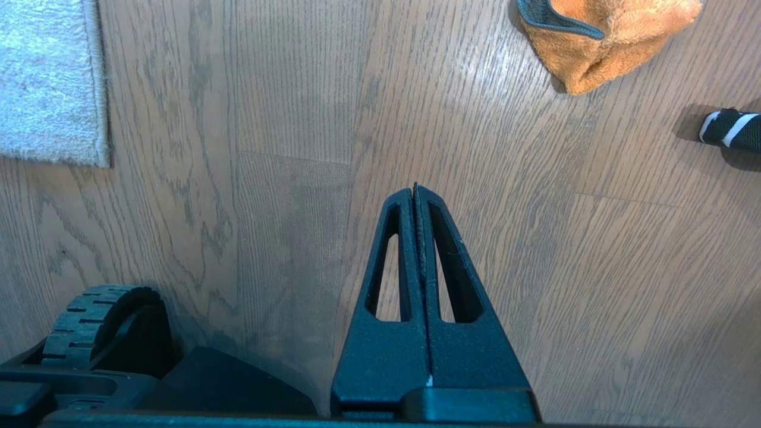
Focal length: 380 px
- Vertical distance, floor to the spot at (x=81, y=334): 0.113 meters
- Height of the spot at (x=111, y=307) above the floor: 0.082 meters
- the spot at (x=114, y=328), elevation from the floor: 0.084 meters
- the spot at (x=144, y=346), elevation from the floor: 0.058 meters
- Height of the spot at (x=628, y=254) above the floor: 0.000 meters
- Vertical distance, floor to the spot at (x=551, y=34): 0.029 meters
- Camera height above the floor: 0.417 meters
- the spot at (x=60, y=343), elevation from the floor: 0.121 meters
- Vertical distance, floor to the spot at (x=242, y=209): 0.000 meters
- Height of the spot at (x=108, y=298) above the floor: 0.072 meters
